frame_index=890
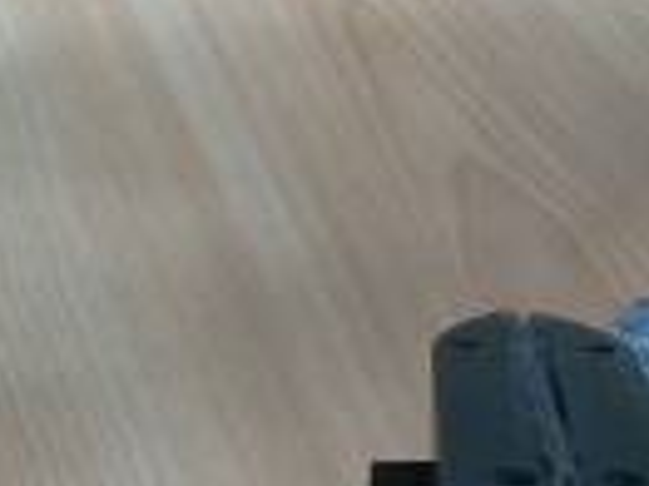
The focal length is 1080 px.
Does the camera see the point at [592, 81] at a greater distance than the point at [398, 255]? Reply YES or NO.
YES.
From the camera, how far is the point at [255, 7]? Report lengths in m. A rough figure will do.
0.25 m.
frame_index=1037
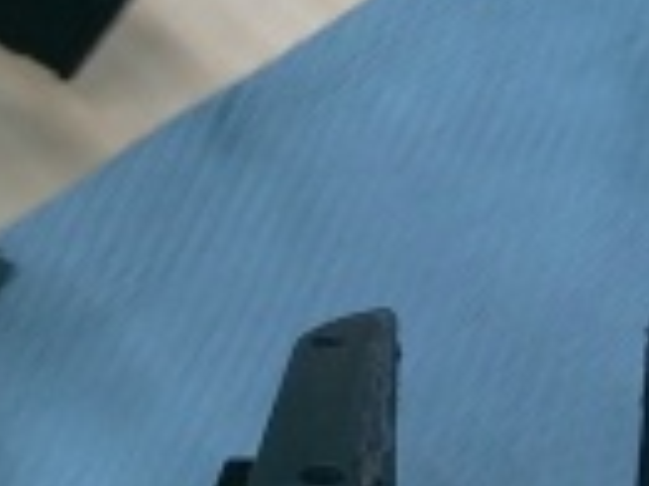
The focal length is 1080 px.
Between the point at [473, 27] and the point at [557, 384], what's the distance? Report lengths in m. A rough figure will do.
0.07 m.
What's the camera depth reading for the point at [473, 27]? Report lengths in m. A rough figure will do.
0.19 m.
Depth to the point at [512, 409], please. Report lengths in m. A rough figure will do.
0.14 m.
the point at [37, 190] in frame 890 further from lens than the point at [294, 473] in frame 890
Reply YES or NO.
YES.
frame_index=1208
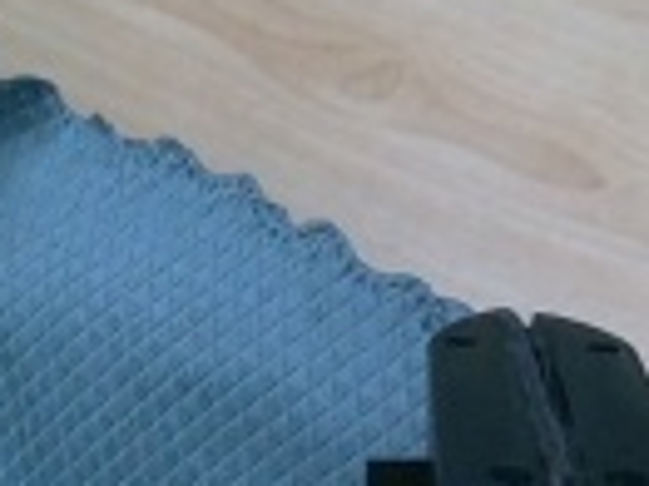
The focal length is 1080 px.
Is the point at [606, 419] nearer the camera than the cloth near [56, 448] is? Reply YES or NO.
YES.
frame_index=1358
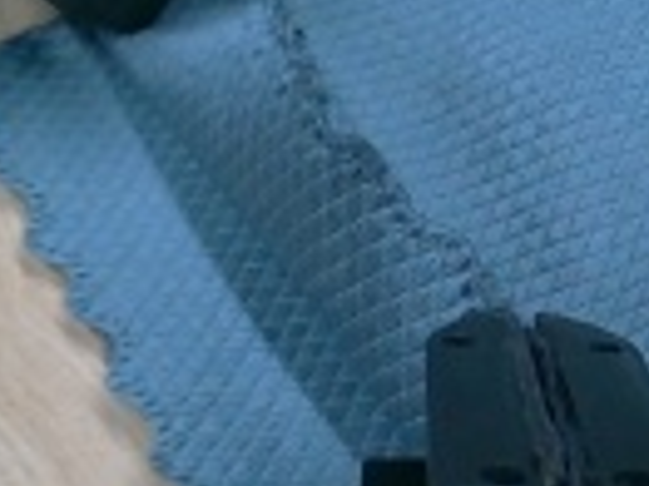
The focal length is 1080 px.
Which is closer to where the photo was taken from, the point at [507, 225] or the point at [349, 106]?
The point at [507, 225].
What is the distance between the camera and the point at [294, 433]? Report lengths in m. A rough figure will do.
0.11 m.
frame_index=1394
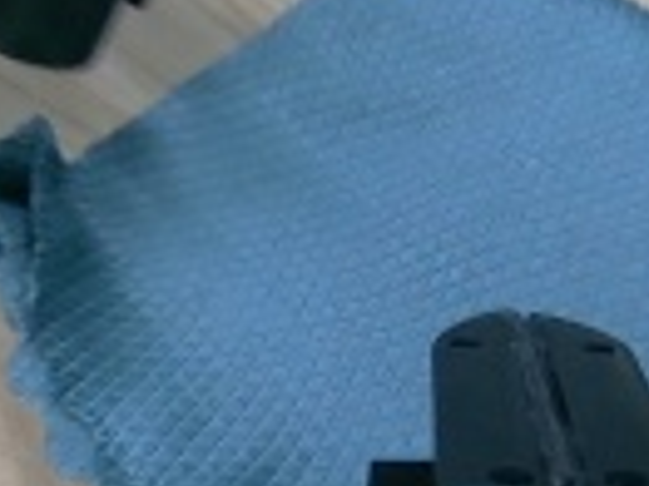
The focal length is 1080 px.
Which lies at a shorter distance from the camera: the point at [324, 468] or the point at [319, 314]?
The point at [324, 468].
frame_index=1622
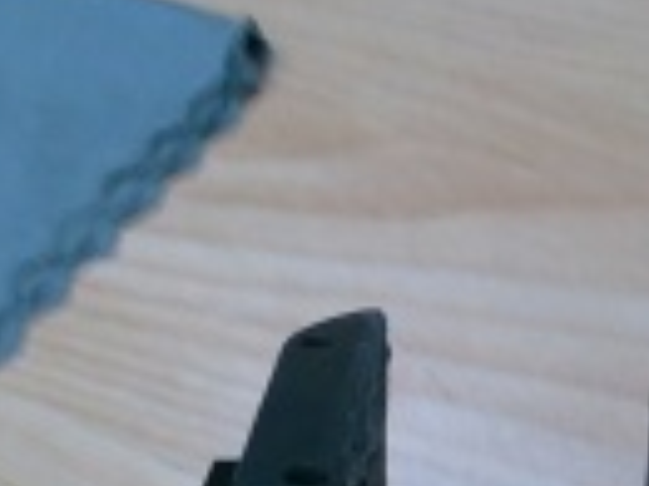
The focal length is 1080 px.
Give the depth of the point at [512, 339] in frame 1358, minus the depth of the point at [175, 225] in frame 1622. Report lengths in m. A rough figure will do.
-0.12 m.
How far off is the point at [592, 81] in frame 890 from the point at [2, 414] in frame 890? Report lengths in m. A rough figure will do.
0.14 m.
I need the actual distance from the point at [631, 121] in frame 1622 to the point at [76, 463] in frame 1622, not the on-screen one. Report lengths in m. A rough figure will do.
0.12 m.
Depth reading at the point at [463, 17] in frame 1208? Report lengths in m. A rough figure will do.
0.26 m.
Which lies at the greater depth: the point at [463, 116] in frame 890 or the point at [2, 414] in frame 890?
The point at [463, 116] in frame 890.
